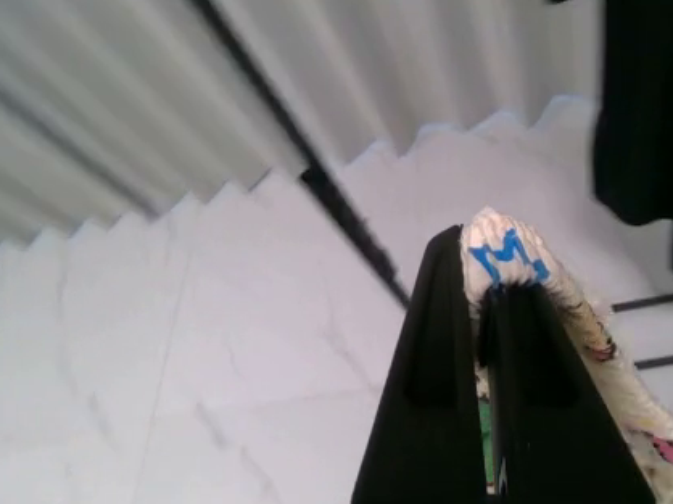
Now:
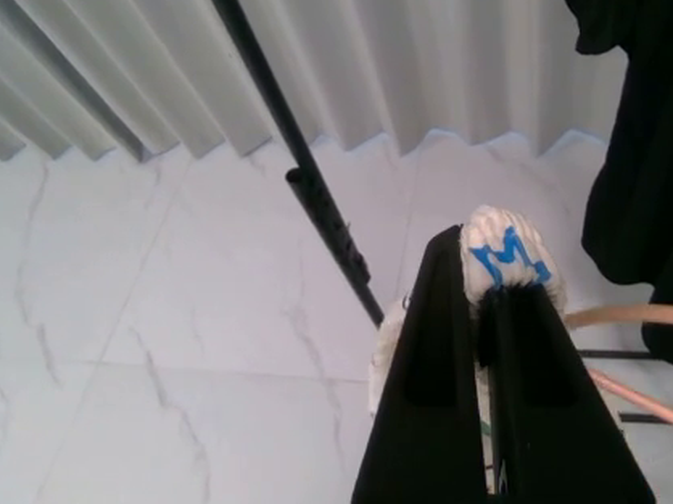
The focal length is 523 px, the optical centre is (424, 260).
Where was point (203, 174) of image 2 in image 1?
[213, 219]
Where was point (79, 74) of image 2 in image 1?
[79, 148]
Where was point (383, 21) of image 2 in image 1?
[354, 31]
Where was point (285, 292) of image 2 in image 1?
[315, 311]
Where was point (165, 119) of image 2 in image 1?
[166, 174]
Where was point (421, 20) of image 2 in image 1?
[389, 22]
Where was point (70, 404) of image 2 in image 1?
[133, 463]
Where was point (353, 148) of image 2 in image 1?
[351, 161]
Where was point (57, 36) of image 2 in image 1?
[51, 116]
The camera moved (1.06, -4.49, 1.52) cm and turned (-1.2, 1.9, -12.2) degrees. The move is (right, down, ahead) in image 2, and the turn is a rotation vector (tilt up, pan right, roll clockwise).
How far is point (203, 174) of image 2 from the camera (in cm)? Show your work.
In image 1: (213, 219)
Lens distortion: small
With the camera's turn undone = (213, 219) rotated by (1.2, -1.9, 12.2) degrees = (207, 161)
Shift in y = 161 - 174 = -13 px
Pixels from centre = 161 - 260 = -99 px
Depth = (focal length * move down - pixels from centre * move ahead) / shift = (523 * (-4.49) - (-99) * 1.52) / (-13) = (-2348.27 - (-150.48)) / (-13) = -2197.79 / (-13) = 169.1 cm
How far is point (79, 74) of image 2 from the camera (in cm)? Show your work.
In image 1: (79, 148)
Lens distortion: too large to triangulate
Estimated depth ≈ 149.2 cm
